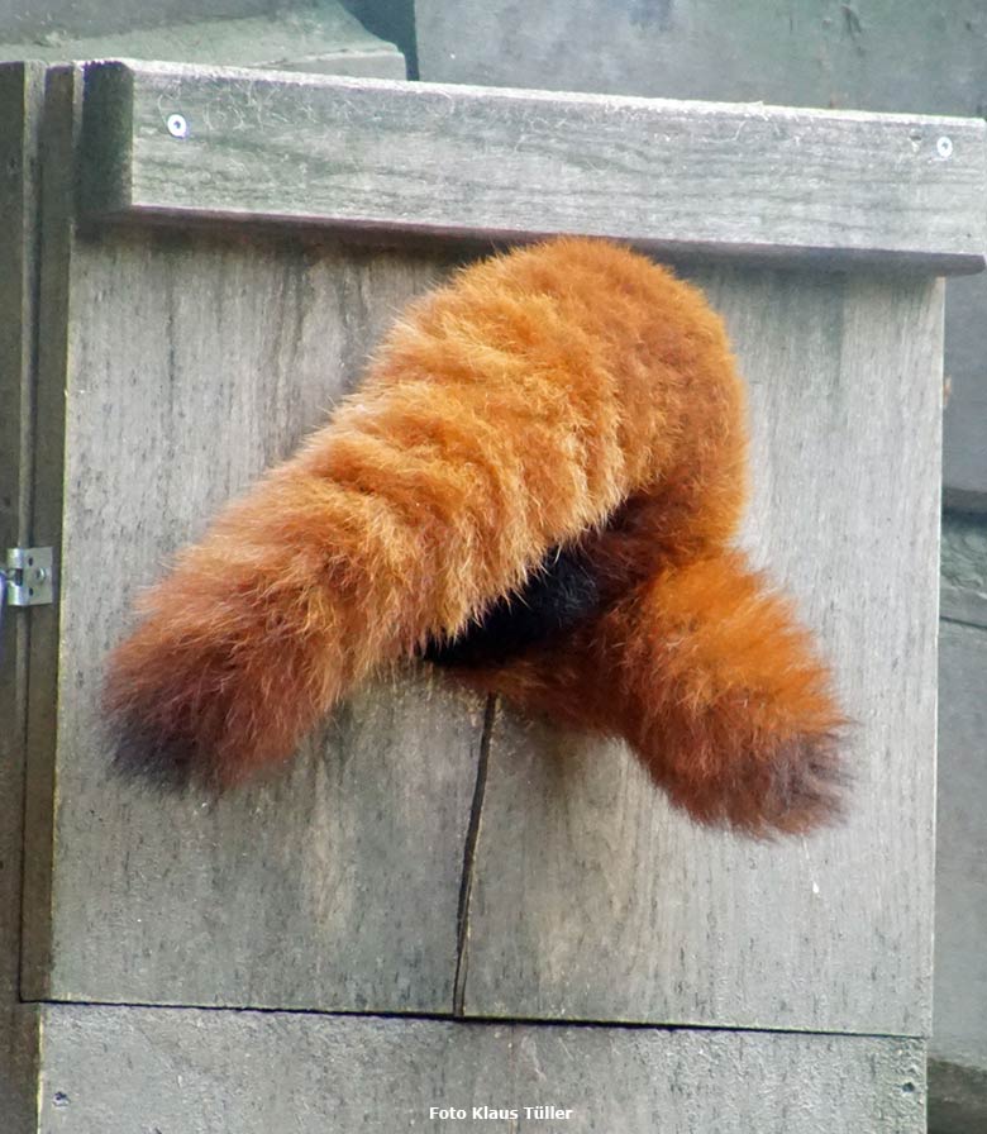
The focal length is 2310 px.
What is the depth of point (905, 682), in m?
1.423
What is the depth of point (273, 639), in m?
1.170
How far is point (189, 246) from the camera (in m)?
1.324
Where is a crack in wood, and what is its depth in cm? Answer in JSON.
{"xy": [471, 858], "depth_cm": 135.7}
